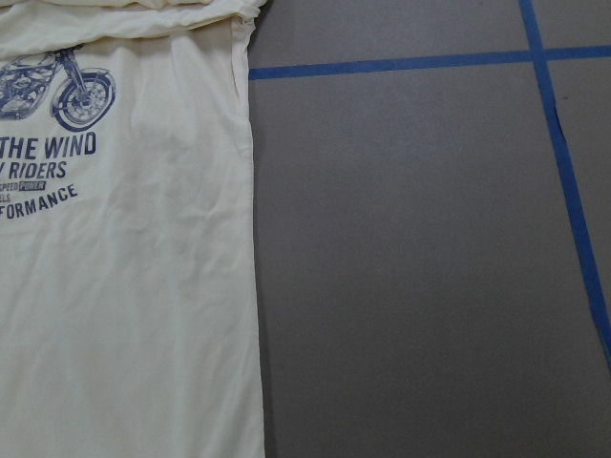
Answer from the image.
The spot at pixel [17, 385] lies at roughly 26.2 centimetres from the camera.
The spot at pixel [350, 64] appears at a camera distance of 33.1 centimetres.
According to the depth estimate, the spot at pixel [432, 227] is 28.9 centimetres from the camera.
